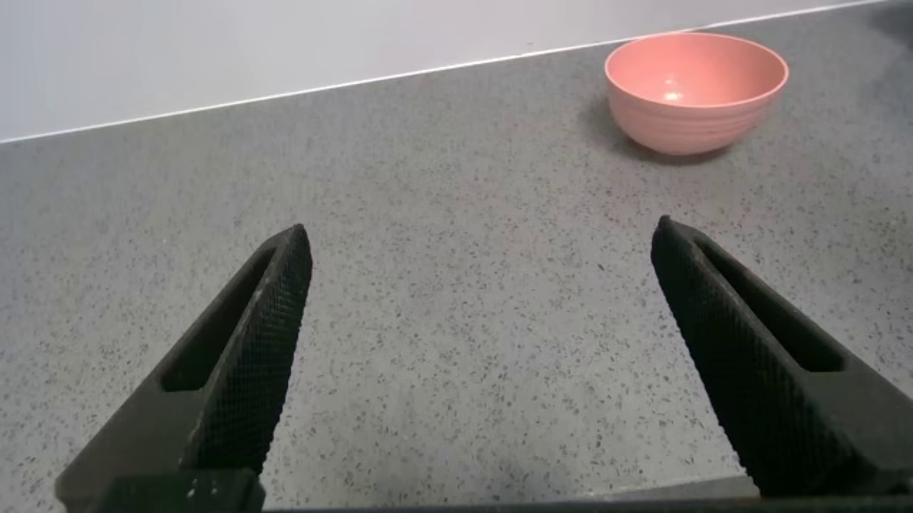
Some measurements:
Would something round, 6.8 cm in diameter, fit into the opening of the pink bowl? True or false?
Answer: true
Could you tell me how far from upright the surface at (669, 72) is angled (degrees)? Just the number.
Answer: 31
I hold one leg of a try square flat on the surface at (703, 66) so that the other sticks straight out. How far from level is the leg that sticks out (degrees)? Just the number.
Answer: 25
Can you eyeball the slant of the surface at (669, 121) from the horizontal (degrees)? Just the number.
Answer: 71
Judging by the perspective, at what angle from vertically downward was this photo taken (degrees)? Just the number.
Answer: 45
